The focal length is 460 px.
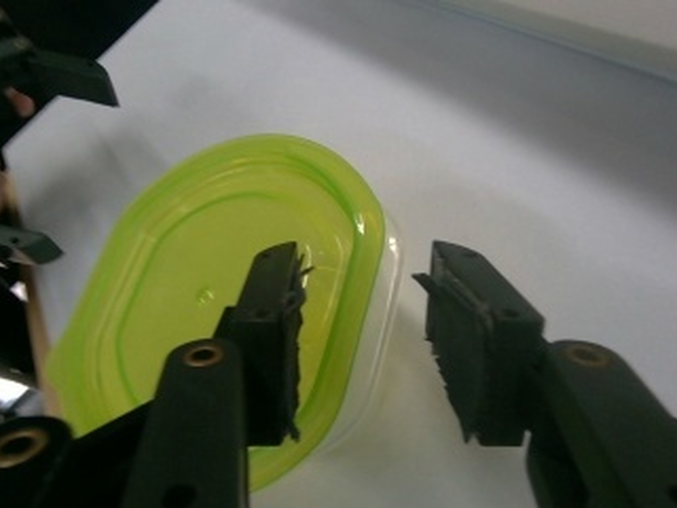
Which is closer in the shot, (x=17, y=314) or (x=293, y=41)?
(x=293, y=41)

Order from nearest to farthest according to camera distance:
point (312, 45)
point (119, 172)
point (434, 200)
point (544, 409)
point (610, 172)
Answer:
point (544, 409) < point (610, 172) < point (434, 200) < point (312, 45) < point (119, 172)

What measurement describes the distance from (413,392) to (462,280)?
74 mm

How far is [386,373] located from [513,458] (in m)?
0.05

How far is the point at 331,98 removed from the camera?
0.751ft

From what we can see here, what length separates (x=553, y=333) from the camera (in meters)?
0.14

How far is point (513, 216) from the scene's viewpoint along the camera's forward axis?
0.531 ft

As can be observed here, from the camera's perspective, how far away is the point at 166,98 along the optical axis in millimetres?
299

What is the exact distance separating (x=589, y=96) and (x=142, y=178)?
232 mm

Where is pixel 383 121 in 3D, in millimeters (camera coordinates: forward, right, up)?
(207, 20, 59)

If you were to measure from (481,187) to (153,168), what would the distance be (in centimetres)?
19.2

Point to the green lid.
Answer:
(227, 286)

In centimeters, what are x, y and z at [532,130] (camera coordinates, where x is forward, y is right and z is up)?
(17.3, 7.2, 4.6)

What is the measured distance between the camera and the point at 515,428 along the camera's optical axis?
0.08m

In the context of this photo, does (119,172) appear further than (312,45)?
Yes

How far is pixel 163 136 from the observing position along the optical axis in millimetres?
280

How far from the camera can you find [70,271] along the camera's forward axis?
261 mm

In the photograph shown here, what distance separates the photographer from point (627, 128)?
15.8 centimetres
